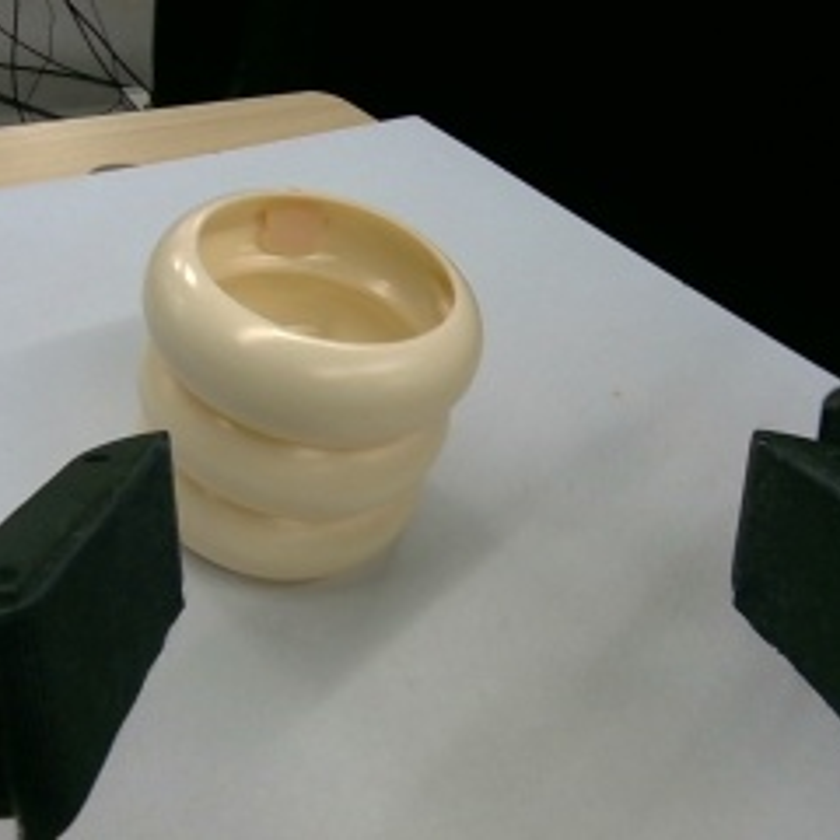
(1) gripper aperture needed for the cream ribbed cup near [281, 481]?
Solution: 9.9 cm
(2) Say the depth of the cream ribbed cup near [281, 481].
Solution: 22.0 cm
